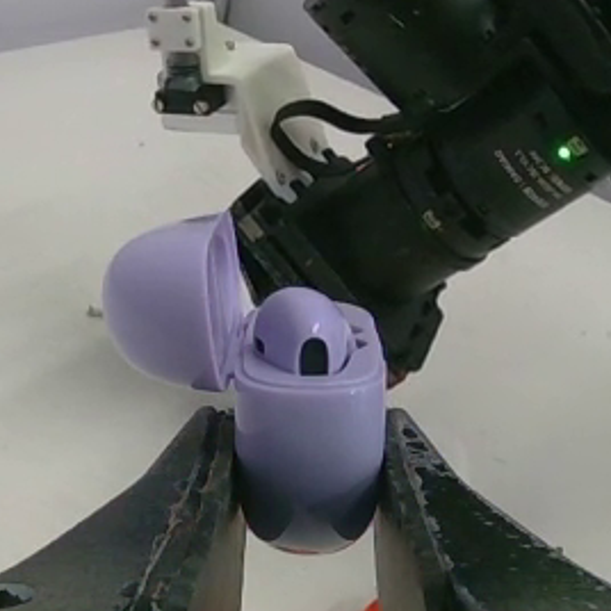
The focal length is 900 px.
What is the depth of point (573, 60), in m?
0.28
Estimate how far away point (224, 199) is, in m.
0.62
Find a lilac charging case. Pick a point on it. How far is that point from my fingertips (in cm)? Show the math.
Where the fingertips would meet: at (311, 429), depth ≈ 14.9 cm
Lilac charging case: at (302, 363), depth ≈ 11.5 cm
Forward = object depth − fingertip depth = 11.5 − 14.9 = -3.4 cm
Right of the fingertips ≈ -0.1 cm
Down from the fingertips ≈ -1.3 cm
Distance = √(forward² + right² + down²) = √((-3.4)² + (-0.1)² + (-1.3)²) = 3.6 cm
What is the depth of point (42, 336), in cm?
45.7
